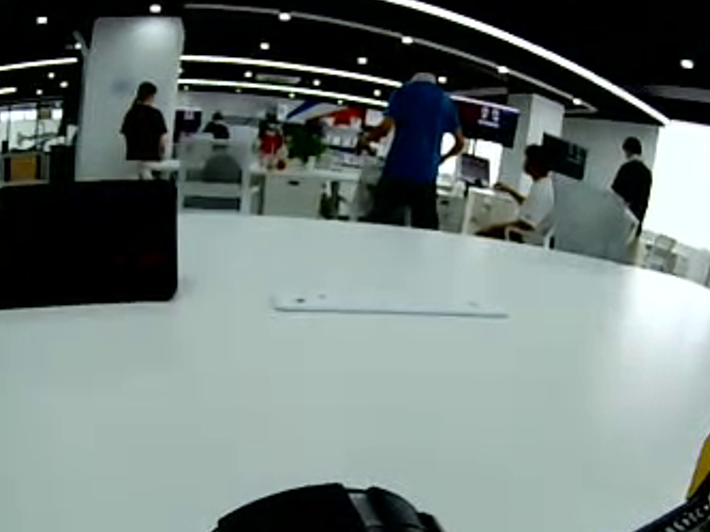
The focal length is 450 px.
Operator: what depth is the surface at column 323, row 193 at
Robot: 3.52 metres, roughly.
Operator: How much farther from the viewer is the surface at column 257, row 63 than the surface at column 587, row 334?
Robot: 5.17 metres, approximately.
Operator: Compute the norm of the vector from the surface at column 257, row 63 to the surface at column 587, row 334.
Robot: Roughly 6.15 metres.
